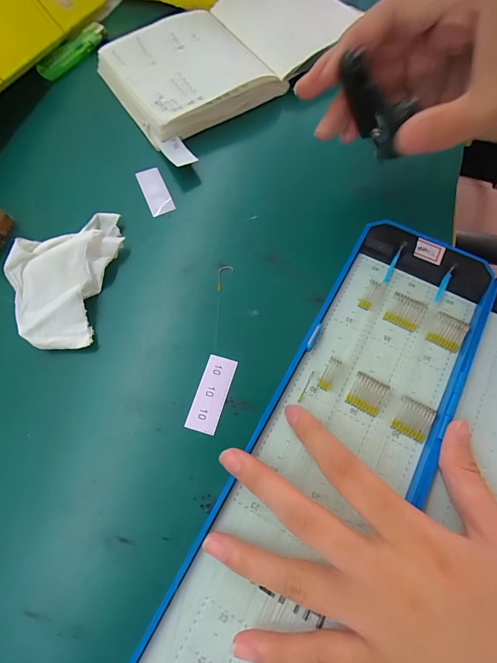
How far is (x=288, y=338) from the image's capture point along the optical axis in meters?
0.21

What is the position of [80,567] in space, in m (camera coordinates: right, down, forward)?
(-0.087, 0.122, 0.169)

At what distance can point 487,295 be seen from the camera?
0.21 m

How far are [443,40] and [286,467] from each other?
0.23 m

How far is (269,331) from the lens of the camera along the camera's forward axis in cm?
21.4

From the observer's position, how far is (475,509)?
152mm

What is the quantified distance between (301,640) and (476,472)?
0.365 feet

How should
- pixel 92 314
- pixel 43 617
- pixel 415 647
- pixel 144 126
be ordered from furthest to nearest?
pixel 144 126, pixel 92 314, pixel 43 617, pixel 415 647

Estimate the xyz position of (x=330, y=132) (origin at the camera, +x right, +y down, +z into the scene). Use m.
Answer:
(0.049, -0.119, 0.195)

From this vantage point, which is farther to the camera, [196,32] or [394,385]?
[196,32]

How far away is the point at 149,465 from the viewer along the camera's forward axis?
18.6cm

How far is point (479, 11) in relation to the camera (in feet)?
0.49

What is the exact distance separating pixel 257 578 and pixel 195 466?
61 mm

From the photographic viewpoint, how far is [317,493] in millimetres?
174

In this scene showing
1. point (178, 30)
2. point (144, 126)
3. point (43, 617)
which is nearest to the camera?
point (43, 617)

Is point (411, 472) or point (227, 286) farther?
point (227, 286)

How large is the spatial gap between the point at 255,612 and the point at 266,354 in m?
0.13

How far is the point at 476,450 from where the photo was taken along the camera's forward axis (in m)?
0.18

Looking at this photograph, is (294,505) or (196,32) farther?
(196,32)

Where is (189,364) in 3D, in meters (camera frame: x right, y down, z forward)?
(-0.037, 0.021, 0.204)

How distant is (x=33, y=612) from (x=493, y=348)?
0.961ft

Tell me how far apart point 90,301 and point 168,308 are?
0.176 feet

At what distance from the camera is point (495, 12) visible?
5.93 inches
